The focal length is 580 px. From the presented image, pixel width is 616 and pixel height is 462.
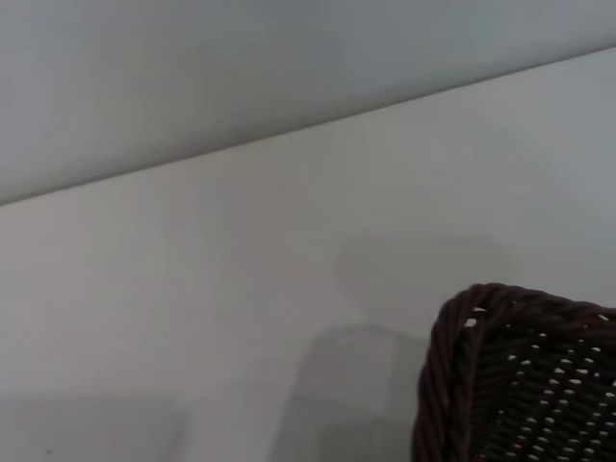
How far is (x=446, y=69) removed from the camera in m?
0.40

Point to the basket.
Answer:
(520, 384)

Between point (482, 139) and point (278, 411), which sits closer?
point (278, 411)

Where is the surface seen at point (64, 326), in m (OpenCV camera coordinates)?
(-0.110, 0.043, 0.275)

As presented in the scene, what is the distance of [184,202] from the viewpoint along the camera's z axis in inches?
12.85

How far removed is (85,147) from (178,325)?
0.11 meters

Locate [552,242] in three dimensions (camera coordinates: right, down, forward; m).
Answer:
(0.140, 0.005, 0.329)

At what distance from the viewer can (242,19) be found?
0.29m

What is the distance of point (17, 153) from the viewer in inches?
11.94

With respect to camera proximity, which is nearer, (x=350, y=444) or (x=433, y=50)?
(x=350, y=444)

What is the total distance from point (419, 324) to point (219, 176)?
0.464 feet

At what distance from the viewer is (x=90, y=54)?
271 millimetres

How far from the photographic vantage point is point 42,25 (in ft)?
0.81

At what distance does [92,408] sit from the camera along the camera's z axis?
254 mm

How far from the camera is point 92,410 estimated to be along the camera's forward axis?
9.99 inches

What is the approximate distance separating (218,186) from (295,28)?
0.10 m

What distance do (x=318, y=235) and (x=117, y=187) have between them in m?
0.11
